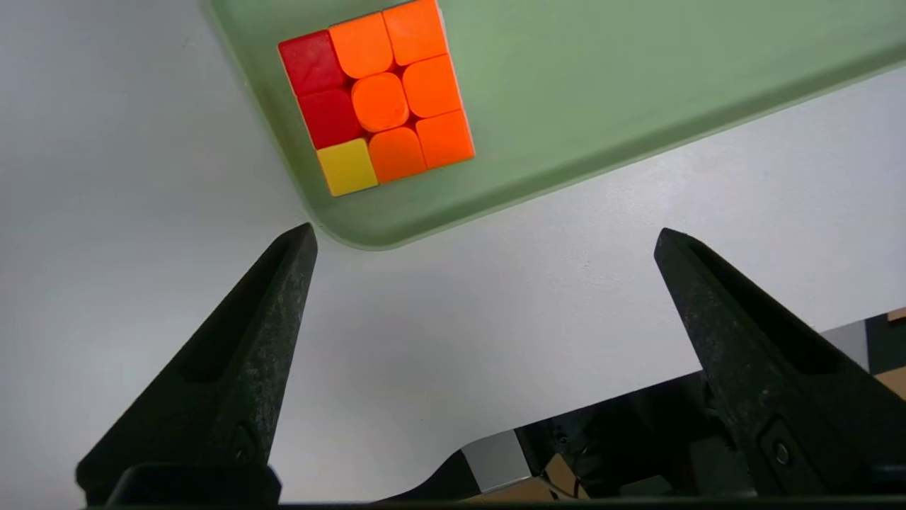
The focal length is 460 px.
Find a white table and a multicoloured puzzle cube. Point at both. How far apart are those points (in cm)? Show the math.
White table: pixel (142, 178), depth ≈ 22.2 cm
Multicoloured puzzle cube: pixel (376, 97), depth ≈ 15.8 cm
Gap across the image ≈ 12.7 cm
Depth gap = 22.2 - 15.8 = 6.4 cm
Total distance = sqrt(gap across the image^2 + depth gap^2) = sqrt(12.7^2 + 6.4^2) = 14.2 cm
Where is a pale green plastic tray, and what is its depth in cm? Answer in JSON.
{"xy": [637, 85], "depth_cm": 21.1}
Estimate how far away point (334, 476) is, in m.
0.29
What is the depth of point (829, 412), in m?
0.07
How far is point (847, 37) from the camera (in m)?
0.21
